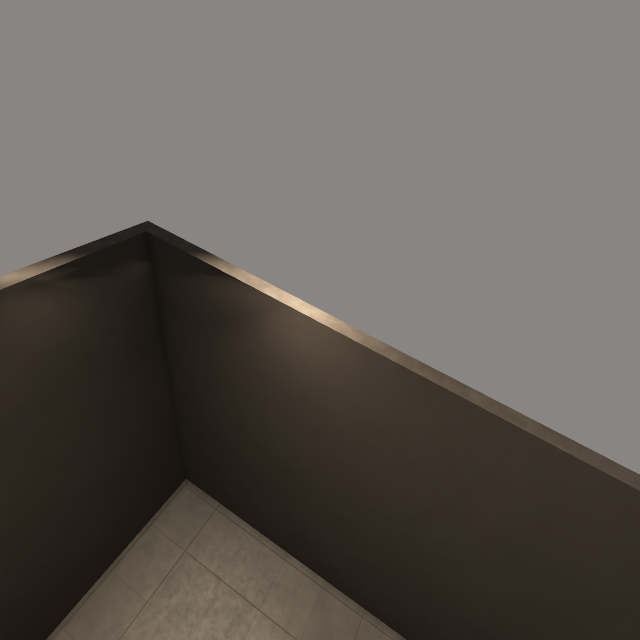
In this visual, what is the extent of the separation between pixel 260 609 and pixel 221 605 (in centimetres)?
28.2

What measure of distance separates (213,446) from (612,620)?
208.7cm

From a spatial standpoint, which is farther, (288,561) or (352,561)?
(288,561)

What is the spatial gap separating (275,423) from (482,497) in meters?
0.946

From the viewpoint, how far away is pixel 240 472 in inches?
88.96

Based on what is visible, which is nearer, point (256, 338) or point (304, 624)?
point (256, 338)

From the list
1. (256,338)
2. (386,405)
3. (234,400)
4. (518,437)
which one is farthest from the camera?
(234,400)

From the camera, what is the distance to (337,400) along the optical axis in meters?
1.339

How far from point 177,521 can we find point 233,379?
6.161 feet

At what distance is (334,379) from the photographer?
127.8 centimetres

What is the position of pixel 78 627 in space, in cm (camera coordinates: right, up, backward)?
(-158.2, -201.5, -218.6)

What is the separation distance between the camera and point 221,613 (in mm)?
2373

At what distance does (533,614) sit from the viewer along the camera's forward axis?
4.900ft

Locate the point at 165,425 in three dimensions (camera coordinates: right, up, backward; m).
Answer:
(-1.018, -0.695, -2.199)

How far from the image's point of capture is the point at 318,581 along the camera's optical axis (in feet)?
8.596

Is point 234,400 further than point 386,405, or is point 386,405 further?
point 234,400

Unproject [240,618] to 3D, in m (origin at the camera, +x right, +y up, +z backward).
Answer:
(-0.566, -2.125, -2.375)

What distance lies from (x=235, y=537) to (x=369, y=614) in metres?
1.177

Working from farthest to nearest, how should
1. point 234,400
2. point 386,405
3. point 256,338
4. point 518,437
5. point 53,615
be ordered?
point 53,615 > point 234,400 > point 256,338 > point 386,405 > point 518,437

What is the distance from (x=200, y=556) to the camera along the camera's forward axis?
8.477 ft

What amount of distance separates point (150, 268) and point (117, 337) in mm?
338

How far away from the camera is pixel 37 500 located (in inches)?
58.86

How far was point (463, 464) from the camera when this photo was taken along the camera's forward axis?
119.2cm
